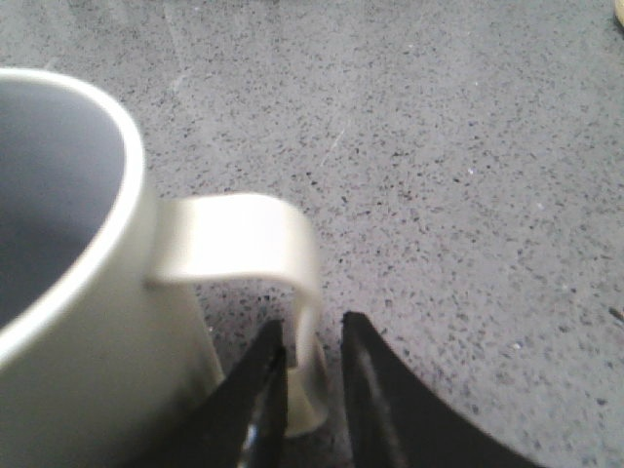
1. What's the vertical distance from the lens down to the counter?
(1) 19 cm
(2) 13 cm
2
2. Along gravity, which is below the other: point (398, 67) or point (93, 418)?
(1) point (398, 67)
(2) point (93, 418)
1
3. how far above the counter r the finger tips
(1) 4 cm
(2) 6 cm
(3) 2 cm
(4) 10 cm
3
